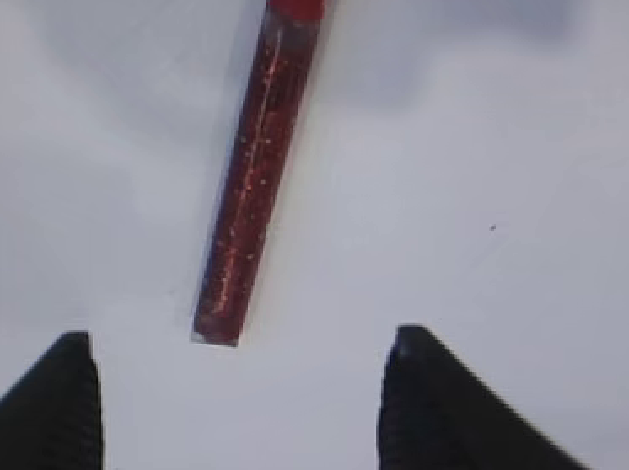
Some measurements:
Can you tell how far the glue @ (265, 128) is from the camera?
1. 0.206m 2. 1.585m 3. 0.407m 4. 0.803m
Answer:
1
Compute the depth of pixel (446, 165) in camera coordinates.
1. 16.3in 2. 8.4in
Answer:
2
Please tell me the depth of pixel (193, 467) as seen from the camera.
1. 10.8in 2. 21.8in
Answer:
1
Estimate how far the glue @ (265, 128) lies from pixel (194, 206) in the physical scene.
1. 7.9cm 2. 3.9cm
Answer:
2
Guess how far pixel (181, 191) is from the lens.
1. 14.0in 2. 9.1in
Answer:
2
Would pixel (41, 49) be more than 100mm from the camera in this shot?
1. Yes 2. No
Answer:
1
